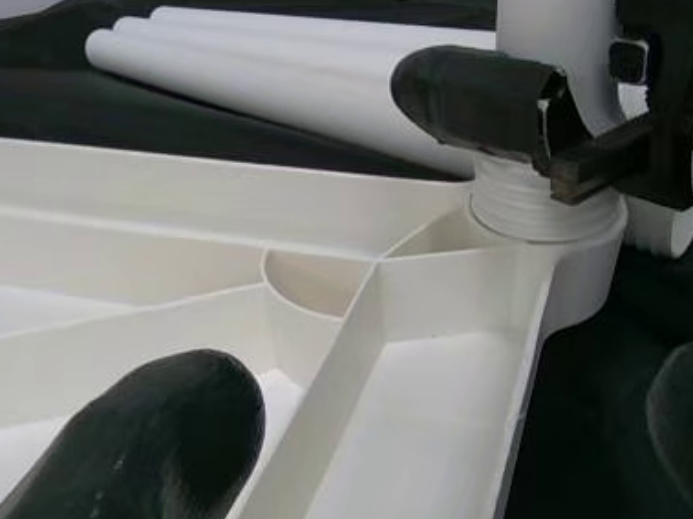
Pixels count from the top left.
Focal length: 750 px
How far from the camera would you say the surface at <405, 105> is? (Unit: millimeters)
From the lens, the surface at <405, 105> is about 244mm away.
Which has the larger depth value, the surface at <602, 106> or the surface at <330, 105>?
In this photo, of the surface at <602, 106> and the surface at <330, 105>, the more distant one is the surface at <330, 105>.
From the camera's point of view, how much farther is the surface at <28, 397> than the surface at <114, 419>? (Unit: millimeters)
Relative to the camera, the surface at <28, 397> is deeper than the surface at <114, 419> by 156mm.
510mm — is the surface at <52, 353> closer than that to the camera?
Yes.
